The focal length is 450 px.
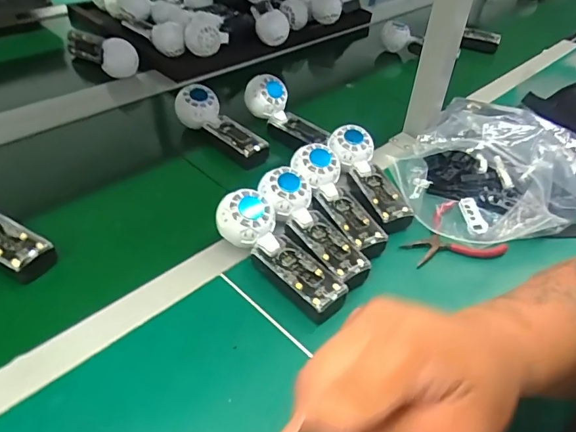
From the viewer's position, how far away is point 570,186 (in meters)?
0.59

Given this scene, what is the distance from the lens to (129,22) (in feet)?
3.09

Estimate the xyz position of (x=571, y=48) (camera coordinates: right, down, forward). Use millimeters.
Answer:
(675, -398, 1051)

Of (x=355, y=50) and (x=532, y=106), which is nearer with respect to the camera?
(x=532, y=106)

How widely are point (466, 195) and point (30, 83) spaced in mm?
899

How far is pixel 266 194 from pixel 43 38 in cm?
80.4

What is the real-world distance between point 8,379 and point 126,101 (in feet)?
1.86

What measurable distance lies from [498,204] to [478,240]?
8.7 centimetres

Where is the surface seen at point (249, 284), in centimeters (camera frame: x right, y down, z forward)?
(-4.1, 7.4, 48.8)

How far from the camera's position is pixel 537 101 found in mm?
804

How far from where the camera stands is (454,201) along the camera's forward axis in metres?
0.60

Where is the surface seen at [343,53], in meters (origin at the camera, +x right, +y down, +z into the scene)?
(0.135, -0.391, 1.098)

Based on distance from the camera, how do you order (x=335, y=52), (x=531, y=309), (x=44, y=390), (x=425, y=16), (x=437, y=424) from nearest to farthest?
(x=437, y=424), (x=531, y=309), (x=44, y=390), (x=335, y=52), (x=425, y=16)

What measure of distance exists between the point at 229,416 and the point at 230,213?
20.0 centimetres

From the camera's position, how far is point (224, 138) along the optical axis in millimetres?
661

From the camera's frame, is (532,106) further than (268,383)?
Yes

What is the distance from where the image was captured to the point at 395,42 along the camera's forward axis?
3.207 ft

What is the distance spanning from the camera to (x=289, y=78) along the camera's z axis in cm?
106.6

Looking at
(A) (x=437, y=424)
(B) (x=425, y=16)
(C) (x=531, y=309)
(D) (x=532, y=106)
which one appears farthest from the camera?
(B) (x=425, y=16)

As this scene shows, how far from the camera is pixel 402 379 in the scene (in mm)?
187

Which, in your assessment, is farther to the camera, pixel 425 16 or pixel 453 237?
pixel 425 16

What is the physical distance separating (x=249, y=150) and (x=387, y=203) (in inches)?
8.27

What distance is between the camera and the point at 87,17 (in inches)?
40.29
